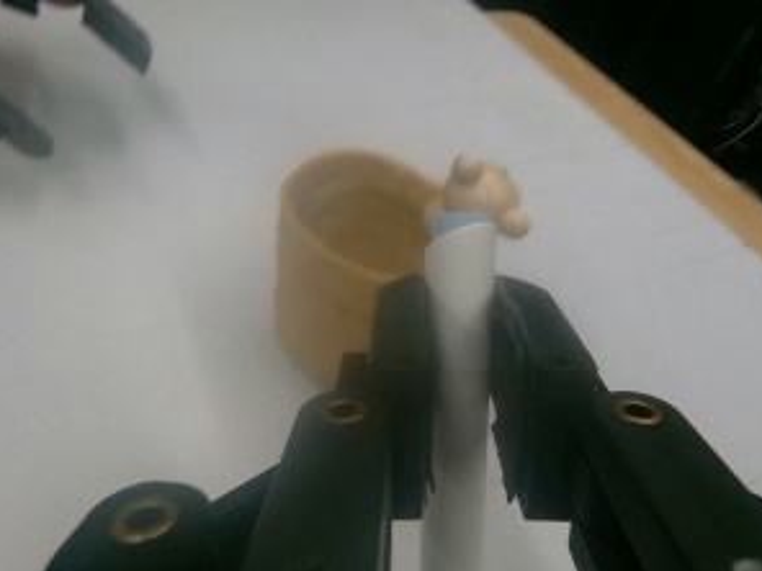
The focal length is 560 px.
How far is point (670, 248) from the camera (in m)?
0.36
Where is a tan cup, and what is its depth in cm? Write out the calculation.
Location: (356, 196)
Edges: (318, 378), (369, 152)
Apparent span = √((369 − 318)² + (378 − 152)²) = 232 px
Actual span ≈ 9.5 cm
Depth = focal length × actual span ÷ apparent span = 560 × 9.5 ÷ 232 = 22.9 cm
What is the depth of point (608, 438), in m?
0.07
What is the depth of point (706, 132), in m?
1.75
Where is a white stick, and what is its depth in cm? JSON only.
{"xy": [462, 250], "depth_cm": 8.5}
